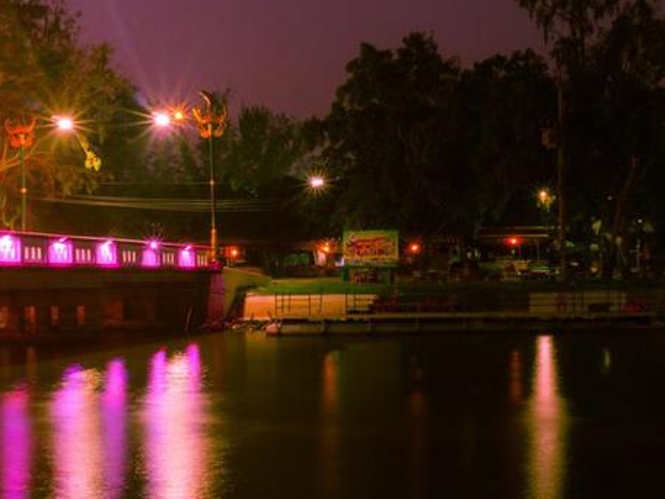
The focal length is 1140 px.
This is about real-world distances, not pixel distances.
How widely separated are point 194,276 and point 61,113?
53.9ft

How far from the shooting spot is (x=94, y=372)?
29.4 m

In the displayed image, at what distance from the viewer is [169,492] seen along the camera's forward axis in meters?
13.5

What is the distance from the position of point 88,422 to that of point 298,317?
922 inches

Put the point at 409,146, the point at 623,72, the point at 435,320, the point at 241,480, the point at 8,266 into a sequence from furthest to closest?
the point at 409,146 > the point at 623,72 > the point at 435,320 > the point at 8,266 > the point at 241,480

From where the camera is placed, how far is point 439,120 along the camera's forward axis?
63238 millimetres

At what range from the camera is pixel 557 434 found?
56.9ft

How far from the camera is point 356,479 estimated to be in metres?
14.1

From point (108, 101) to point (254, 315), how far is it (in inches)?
860

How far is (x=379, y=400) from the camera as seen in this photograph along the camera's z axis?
21.9 m

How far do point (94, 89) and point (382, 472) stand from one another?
4817cm

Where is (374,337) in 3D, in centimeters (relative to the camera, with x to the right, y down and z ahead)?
(141, 297, 3845)

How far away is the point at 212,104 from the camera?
41828 mm

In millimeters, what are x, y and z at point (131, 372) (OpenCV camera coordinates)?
(-5031, 3097, 29190)

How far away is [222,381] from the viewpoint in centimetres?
2626

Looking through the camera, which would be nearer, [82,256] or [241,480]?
[241,480]

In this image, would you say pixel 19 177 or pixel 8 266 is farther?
pixel 19 177

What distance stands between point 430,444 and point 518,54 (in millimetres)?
48060

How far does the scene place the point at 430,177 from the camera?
209 feet

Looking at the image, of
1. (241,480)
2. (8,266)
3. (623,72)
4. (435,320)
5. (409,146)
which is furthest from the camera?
(409,146)

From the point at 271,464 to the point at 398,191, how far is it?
50.7 m

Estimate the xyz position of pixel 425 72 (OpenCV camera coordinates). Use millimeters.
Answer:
(5434, -10406, 66484)

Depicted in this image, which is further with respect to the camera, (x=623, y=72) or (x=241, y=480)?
(x=623, y=72)
